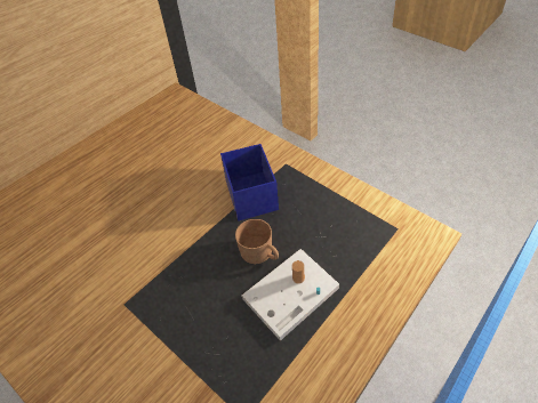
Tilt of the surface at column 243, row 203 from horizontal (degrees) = 90 degrees
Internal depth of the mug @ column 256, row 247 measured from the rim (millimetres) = 64 millimeters
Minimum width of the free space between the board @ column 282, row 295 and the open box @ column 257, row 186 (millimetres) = 150 millimeters
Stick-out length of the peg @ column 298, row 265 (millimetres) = 54 millimeters
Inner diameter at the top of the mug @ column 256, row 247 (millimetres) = 83 millimeters
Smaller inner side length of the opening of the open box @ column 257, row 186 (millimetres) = 105 millimeters
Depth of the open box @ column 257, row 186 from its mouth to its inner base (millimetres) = 110 millimeters
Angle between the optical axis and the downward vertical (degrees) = 40 degrees
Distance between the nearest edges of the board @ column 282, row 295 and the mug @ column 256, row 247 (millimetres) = 15 millimeters
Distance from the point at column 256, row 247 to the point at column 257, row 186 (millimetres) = 151 millimeters
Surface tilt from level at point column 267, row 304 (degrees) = 1 degree
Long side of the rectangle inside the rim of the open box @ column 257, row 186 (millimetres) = 142 millimeters
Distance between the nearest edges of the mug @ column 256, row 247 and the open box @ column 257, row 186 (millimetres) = 62 millimeters
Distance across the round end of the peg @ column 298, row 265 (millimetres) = 28 millimeters
